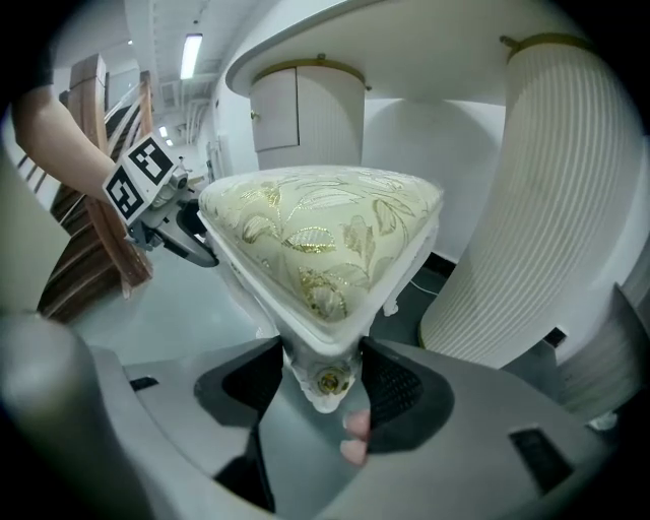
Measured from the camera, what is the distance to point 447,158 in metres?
0.328

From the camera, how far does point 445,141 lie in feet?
1.005

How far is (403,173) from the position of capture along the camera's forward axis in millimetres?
445

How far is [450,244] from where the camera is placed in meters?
0.436

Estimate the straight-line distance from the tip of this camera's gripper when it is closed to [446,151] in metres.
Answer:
0.558

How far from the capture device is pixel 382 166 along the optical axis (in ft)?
1.596

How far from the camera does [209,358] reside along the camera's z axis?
0.210 feet

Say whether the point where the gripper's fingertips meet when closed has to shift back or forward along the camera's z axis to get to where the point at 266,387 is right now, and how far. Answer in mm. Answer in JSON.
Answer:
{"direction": "back", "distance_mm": 24}

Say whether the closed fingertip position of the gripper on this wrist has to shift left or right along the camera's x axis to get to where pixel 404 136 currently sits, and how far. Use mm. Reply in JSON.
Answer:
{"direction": "right", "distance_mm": 259}

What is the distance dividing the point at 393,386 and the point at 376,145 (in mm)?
642

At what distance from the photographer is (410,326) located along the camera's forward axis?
369 mm

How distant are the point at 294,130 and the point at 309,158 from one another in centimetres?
7.5

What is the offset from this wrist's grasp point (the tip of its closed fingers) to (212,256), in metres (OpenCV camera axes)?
(-0.157, -0.061, 0.087)

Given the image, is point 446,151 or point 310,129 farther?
point 446,151

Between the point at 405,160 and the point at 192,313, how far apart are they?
0.891m

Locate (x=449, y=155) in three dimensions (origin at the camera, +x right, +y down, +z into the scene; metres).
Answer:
(0.358, -0.308, 0.320)

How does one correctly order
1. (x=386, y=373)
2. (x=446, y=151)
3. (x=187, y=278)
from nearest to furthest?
(x=386, y=373) → (x=446, y=151) → (x=187, y=278)

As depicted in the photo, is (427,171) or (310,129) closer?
(310,129)

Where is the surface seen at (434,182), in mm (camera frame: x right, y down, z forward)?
(338, -249, 390)

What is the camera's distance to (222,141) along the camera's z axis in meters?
1.359

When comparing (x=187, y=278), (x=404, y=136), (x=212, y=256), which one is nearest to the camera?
(x=212, y=256)

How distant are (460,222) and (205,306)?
0.889 metres

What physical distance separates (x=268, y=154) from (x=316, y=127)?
12.9 cm

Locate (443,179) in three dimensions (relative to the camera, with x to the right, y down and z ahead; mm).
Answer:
(356, -251, 366)

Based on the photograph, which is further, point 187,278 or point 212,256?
point 187,278

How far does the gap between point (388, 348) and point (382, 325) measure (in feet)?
1.104

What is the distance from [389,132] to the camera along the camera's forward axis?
15.86 inches
